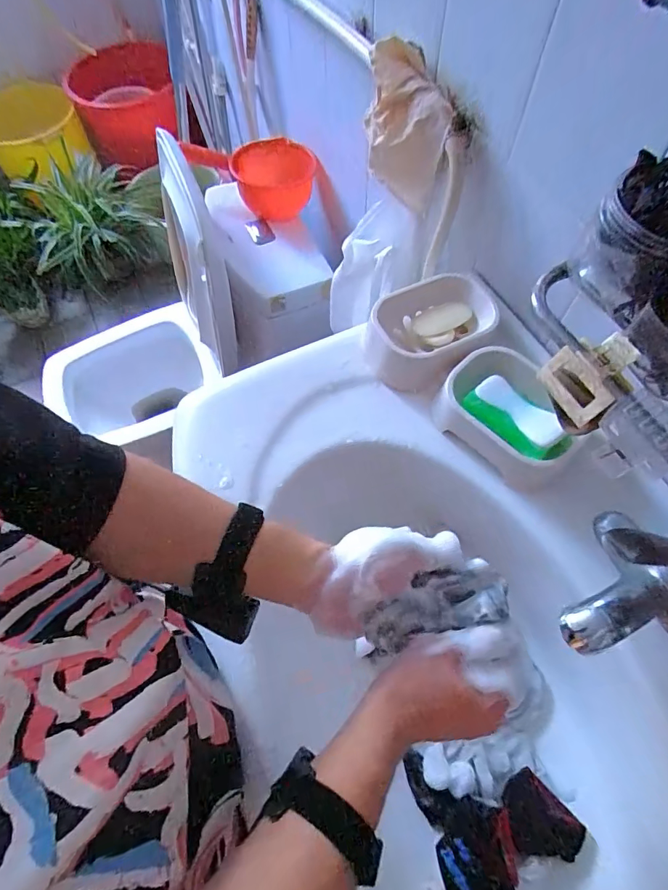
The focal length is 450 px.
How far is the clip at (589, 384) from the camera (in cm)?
31.6
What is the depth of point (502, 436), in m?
0.45
